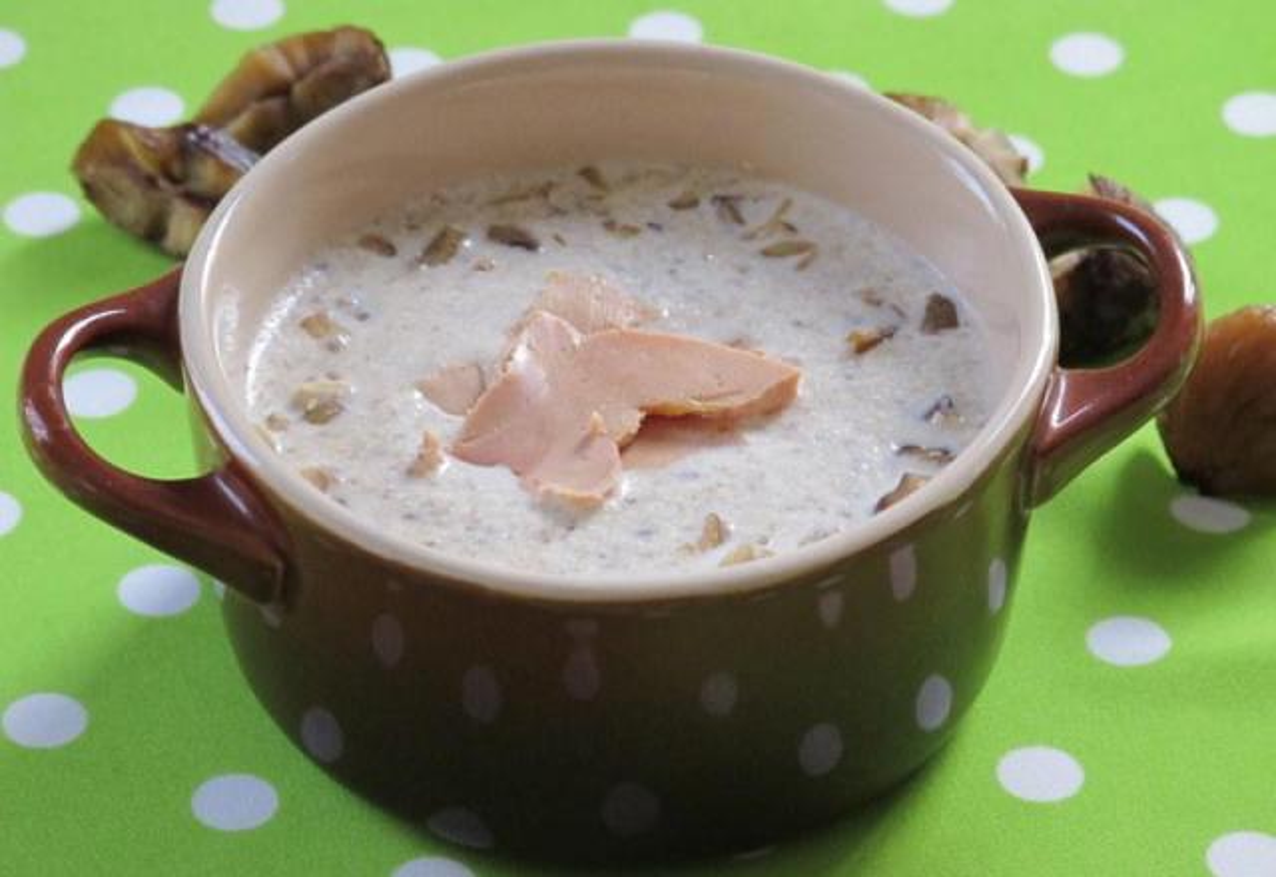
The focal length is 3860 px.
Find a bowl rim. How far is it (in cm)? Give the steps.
Location: (623, 583)
Endpoints: (186, 355), (1053, 355)
Apparent size = 1053 − 186 = 867 px
Physical size ≈ 10.4 cm
Depth = focal length × physical size ÷ apparent size = 3860 × 10.4 ÷ 867 = 46.3 cm
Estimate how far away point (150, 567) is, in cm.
53.9
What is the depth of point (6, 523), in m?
0.545
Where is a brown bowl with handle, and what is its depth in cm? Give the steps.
Location: (613, 648)
Endpoints: (70, 497), (1171, 393)
Apparent size = √((1171 − 70)² + (497 − 393)²) = 1106 px
Physical size ≈ 13.7 cm
Depth = focal length × physical size ÷ apparent size = 3860 × 13.7 ÷ 1106 = 47.8 cm
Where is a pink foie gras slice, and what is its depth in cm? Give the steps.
Location: (605, 399)
Endpoints: (453, 443), (792, 367)
Apparent size = √((792 − 453)² + (443 − 367)²) = 347 px
Physical size ≈ 4.5 cm
Depth = focal length × physical size ÷ apparent size = 3860 × 4.5 ÷ 347 = 50.1 cm
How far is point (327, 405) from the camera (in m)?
0.506
